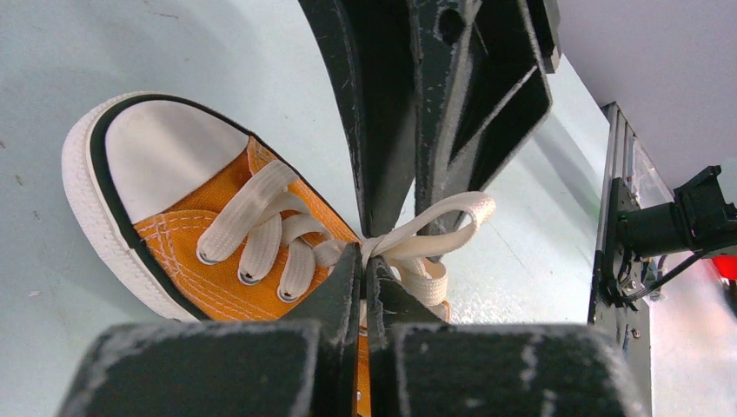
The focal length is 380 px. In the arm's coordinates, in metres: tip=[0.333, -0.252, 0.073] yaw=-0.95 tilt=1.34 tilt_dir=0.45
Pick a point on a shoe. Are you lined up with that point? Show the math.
Shoe: at (215, 234)
Where the gripper would land if lowered straight down: (364, 253)
Offset right in the picture: about -0.055 m
Offset up in the picture: about 0.001 m
Picture right, in the arm's axes = (cos(yaw), sin(yaw)) = (cos(-0.95), sin(-0.95)) = (0.582, -0.813)
Picture up, in the arm's axes = (-sin(yaw), cos(yaw)) = (0.813, 0.582)
Move = offset right * picture right + offset up * picture up = -0.055 * (0.582, -0.813) + 0.001 * (0.813, 0.582) = (-0.031, 0.045) m
New position = tip + move = (0.333, -0.252) + (-0.031, 0.045) = (0.302, -0.207) m
Length of the move = sqrt((-0.031)^2 + 0.045^2) = 0.055 m
Lined up (within 0.02 m)? 0.055 >= 0.02, so no
